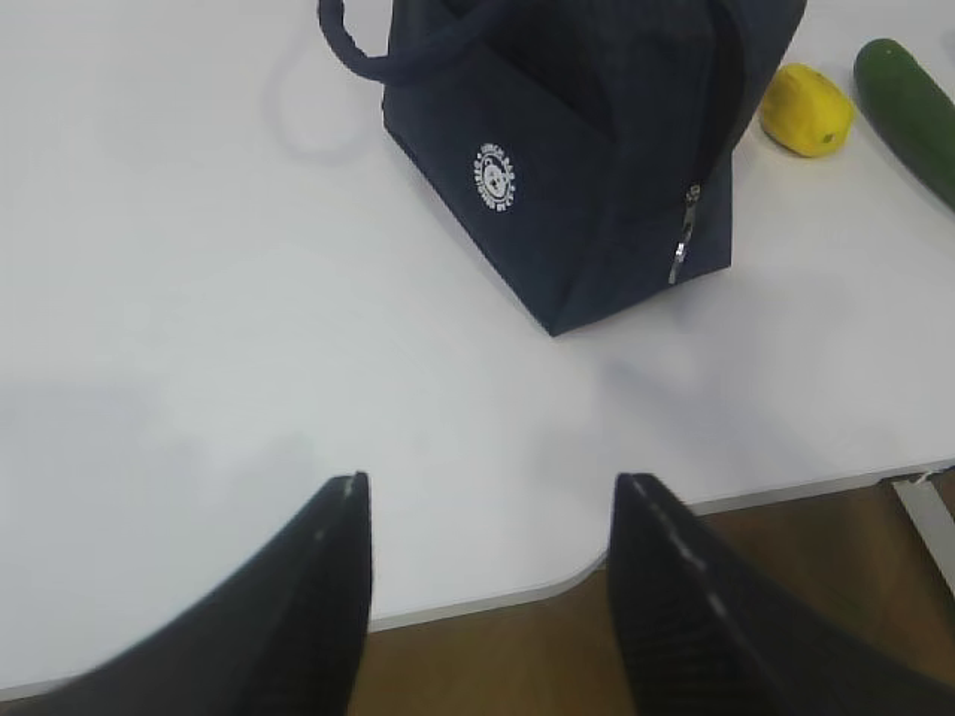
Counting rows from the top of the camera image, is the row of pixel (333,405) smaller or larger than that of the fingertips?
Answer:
smaller
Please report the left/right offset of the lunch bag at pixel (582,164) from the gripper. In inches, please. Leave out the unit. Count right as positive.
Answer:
1.3
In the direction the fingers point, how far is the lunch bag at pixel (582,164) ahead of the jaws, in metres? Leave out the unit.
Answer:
0.177
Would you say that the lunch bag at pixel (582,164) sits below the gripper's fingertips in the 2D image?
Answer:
no
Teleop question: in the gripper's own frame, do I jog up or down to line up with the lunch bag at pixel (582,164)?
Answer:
up
